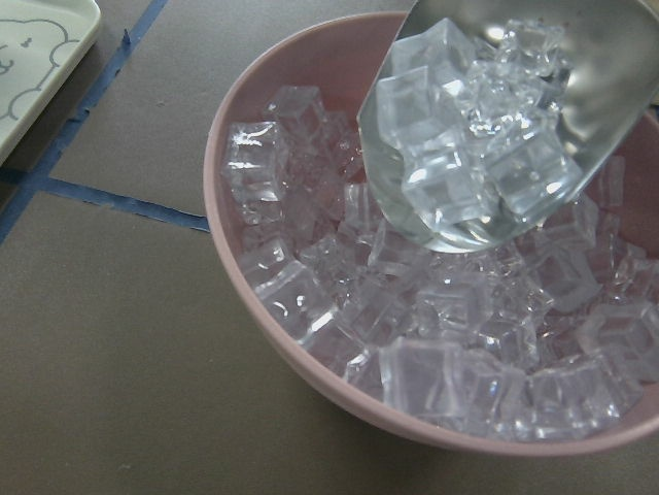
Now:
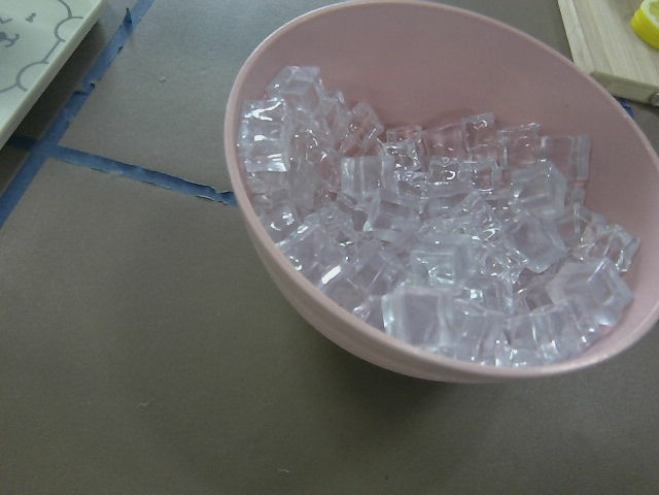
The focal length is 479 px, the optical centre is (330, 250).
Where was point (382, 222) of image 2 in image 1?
[388, 255]
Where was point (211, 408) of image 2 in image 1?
[200, 469]
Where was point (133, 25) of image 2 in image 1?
[131, 46]
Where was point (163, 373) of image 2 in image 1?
[149, 429]
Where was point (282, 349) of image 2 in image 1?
[280, 399]
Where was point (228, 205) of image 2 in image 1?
hidden
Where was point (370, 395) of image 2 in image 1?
[377, 453]
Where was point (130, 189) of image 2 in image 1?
[121, 222]
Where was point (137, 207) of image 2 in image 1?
[128, 243]
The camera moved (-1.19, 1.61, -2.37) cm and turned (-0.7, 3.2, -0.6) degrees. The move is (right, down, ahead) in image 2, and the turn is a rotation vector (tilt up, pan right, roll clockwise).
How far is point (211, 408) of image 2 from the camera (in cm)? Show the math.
Same point in image 1: (200, 469)
Lens distortion: small
With the camera's turn undone = (200, 469) rotated by (0.7, -3.2, 0.6) degrees = (169, 464)
Parallax in y = 464 - 408 = 56 px
Pixels from centre = 464 - 250 = 214 px
Depth = (focal length * move down - pixels from centre * move ahead) / parallax = (479 * 1.61 - 214 * (-2.37)) / 56 = (771.19 - (-507.18)) / 56 = 1278.37 / 56 = 22.8 cm
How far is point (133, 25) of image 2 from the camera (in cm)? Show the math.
Same point in image 1: (131, 46)
Lens distortion: small
With the camera's turn undone = (131, 46) rotated by (0.7, -3.2, 0.6) degrees = (100, 31)
Parallax in x = 100 - 133 = -33 px
Pixels from centre = 100 - 330 = -230 px
Depth = (focal length * move right - pixels from centre * move ahead) / parallax = (479 * (-1.19) - (-230) * (-2.37)) / (-33) = (-570.01 - 545.1) / (-33) = -1115.11 / (-33) = 33.8 cm
